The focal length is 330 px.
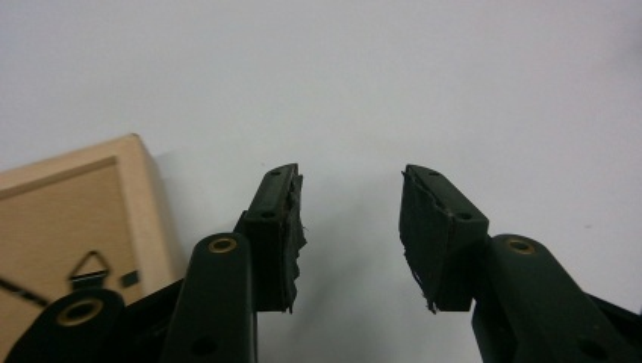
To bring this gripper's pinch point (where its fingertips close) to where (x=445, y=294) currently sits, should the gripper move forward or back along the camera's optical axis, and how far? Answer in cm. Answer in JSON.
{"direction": "back", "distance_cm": 3.4}

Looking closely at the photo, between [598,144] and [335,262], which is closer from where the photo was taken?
[335,262]

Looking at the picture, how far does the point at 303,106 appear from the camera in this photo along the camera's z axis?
0.622 ft

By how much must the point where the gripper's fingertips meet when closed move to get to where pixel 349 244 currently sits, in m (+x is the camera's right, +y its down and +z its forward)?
(0.002, 0.026, 0.033)

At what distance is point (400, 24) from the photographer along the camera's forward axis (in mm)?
239

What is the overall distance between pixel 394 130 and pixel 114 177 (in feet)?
0.443

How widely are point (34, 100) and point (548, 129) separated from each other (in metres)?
0.293

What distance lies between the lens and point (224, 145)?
0.172 meters

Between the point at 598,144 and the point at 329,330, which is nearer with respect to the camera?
the point at 329,330

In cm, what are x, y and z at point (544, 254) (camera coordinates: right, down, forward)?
(4.6, 1.5, 6.7)

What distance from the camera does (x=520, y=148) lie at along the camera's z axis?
17.9 cm

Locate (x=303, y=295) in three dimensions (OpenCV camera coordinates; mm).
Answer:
(-7, 46, 132)

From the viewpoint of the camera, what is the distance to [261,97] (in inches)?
7.56

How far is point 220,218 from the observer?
0.149 meters

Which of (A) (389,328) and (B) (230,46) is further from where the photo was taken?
(B) (230,46)

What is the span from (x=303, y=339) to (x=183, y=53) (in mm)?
186

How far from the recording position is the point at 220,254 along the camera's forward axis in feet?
0.225

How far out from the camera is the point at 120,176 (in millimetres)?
119

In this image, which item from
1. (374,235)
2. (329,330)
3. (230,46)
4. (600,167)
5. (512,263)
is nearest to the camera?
(512,263)

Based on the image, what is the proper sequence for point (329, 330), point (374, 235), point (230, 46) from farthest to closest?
1. point (230, 46)
2. point (374, 235)
3. point (329, 330)

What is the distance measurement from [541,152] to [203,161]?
0.592 feet

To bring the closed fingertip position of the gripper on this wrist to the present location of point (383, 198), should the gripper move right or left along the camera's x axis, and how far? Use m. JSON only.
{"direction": "right", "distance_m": 0.020}

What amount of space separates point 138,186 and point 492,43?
0.791 feet

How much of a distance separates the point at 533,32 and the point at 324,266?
23.7 cm

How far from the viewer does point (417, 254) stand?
91mm

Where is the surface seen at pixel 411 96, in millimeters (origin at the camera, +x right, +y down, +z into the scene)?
(54, -52, 198)

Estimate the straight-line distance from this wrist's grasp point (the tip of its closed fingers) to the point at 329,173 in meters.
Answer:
0.054
